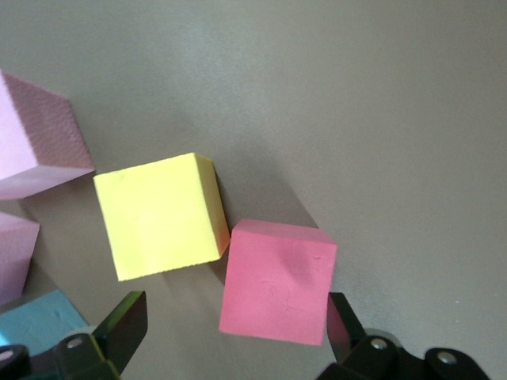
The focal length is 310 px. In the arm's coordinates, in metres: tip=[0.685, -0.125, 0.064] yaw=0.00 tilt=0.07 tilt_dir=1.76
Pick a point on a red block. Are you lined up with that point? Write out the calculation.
Red block: pixel (277, 281)
Going straight down, the gripper lands at: (238, 303)
Gap right in the image ~ 0.023 m
Gap up in the image ~ 0.012 m
Image right, in the arm's axes = (cos(yaw), sin(yaw)) = (cos(0.00), sin(0.00)) = (1.000, 0.000)
Image up, in the arm's axes = (-sin(yaw), cos(yaw)) = (0.000, 1.000)
Move = gap right * image right + gap up * image up = 0.023 * (1.000, 0.000) + 0.012 * (0.000, 1.000) = (0.023, 0.012) m
New position = tip + move = (0.685, -0.125) + (0.023, 0.012) = (0.708, -0.113) m
Length of the move = sqrt(0.023**2 + 0.012**2) = 0.026 m
Lined up (within 0.02 m)? 0.026 >= 0.02, so no
